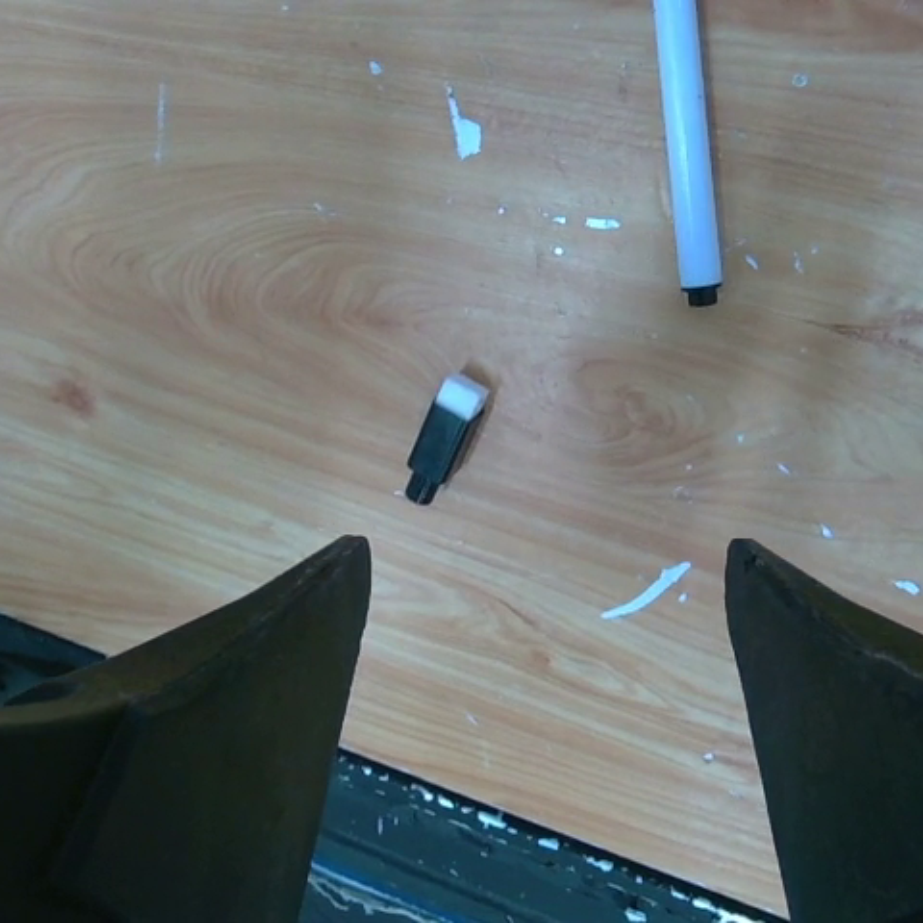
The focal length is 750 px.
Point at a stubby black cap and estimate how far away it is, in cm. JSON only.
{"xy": [445, 437], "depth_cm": 21.1}
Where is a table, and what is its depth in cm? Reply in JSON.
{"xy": [174, 231], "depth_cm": 22.4}
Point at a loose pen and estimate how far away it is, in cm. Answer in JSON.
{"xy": [685, 154], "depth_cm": 16.9}
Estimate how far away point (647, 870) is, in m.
0.269
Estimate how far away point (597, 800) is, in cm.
26.0
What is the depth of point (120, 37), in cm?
20.6
